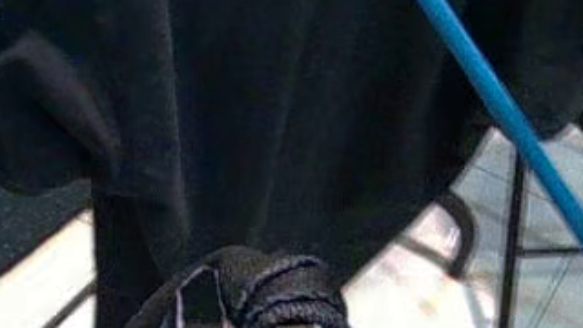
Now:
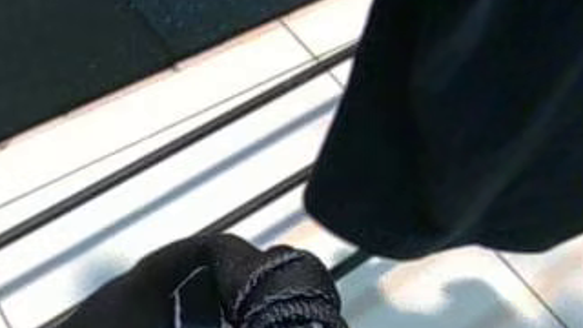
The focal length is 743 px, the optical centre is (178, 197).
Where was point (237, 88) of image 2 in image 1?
[55, 293]
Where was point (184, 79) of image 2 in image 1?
[3, 296]
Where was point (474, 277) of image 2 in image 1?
out of view
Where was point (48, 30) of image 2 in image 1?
out of view
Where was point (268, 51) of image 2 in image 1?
[76, 251]
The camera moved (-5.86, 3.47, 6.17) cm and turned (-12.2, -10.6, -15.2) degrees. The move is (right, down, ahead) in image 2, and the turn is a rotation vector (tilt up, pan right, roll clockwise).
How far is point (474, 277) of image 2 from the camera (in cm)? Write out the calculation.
In image 1: out of view, so can't triangulate
Depth ≈ 88.8 cm
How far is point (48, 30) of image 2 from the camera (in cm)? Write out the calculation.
In image 1: out of view, so can't triangulate
Depth ≈ 100.0 cm
